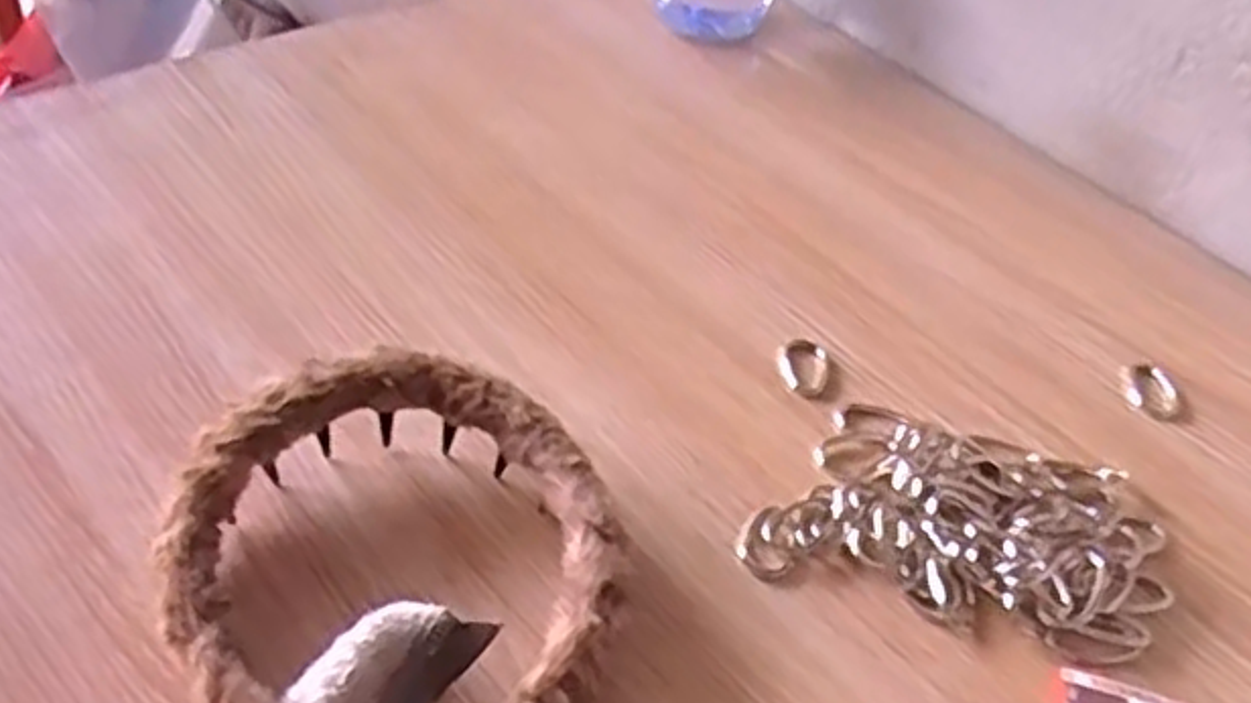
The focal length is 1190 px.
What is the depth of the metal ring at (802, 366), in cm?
51.5
